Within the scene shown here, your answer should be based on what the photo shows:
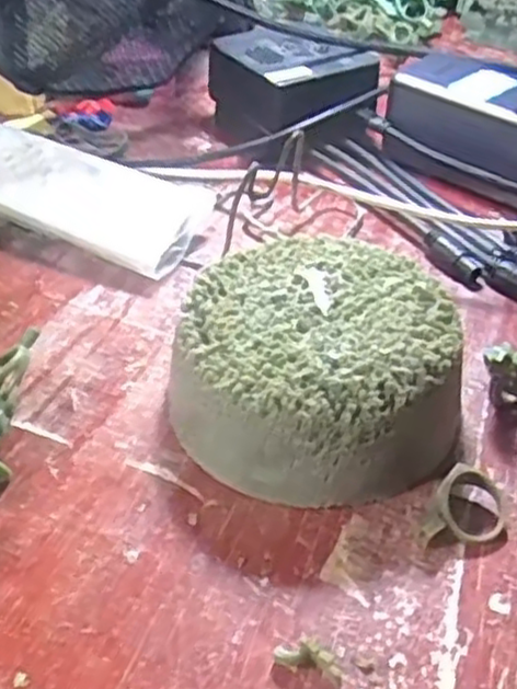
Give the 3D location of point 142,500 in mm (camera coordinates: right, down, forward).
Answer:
(-40, 54, 272)

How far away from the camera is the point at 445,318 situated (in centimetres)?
28.3

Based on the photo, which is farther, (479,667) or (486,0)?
(486,0)

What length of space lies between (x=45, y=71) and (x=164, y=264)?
138 mm

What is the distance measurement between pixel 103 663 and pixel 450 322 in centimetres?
16.3

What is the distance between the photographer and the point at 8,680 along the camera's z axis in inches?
8.78

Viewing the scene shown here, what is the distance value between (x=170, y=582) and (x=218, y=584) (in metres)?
0.01

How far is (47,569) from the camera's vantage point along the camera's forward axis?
251mm

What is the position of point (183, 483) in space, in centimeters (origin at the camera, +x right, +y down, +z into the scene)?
(-2.7, 5.0, 27.9)

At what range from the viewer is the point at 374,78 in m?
0.45

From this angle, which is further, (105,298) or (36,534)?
(105,298)

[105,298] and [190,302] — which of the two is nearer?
[190,302]

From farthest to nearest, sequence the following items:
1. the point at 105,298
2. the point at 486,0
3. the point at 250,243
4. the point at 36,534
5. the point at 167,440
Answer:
the point at 486,0 → the point at 250,243 → the point at 105,298 → the point at 167,440 → the point at 36,534

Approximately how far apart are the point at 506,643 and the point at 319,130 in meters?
0.30

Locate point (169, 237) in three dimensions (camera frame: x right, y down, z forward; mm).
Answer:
(-42, -50, 368)

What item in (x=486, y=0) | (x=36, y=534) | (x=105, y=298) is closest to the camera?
(x=36, y=534)

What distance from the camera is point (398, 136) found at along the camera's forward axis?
42.9cm

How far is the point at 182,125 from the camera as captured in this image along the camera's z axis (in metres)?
0.49

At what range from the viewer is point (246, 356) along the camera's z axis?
26.6 centimetres

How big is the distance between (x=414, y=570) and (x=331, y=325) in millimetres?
86

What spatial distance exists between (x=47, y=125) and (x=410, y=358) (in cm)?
30.1

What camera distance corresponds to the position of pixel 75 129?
1.534ft

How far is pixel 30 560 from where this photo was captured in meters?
0.25
